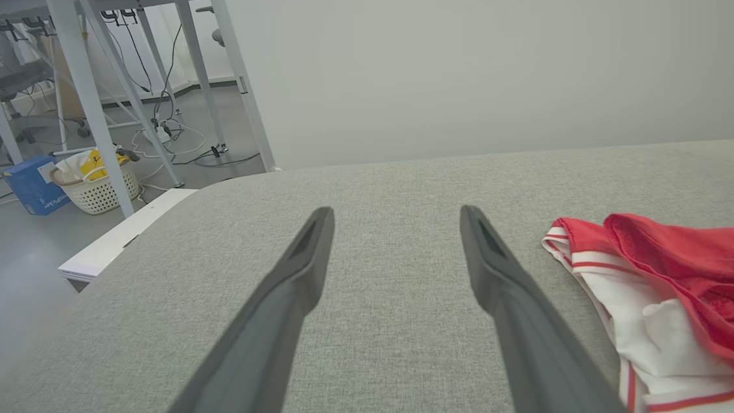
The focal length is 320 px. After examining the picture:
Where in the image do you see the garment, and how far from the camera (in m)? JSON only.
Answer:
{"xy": [696, 283], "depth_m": 0.169}

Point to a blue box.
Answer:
(32, 187)

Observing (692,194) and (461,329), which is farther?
(692,194)

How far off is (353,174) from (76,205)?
161.0 cm

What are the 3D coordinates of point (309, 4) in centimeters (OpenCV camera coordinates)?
(-10.5, -37.1, 56.5)

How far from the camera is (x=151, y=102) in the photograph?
2390 mm

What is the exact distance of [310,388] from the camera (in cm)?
20.6

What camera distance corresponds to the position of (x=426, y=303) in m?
0.240

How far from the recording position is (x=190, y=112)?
7.783 feet

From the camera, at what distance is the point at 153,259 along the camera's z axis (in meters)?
0.353

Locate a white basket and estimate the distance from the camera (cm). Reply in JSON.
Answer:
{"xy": [99, 190], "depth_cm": 125.3}

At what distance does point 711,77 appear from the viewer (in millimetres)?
523

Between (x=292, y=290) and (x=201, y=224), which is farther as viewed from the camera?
(x=201, y=224)

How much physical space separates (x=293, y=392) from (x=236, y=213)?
0.818 feet

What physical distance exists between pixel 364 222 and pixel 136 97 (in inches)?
51.29

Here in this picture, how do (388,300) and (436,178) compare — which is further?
(436,178)

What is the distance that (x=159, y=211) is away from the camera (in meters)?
0.846

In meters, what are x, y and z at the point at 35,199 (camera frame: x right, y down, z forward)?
(-1.406, -0.029, 1.346)

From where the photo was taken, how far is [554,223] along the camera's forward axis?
270 millimetres

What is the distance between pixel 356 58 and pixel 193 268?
479 mm
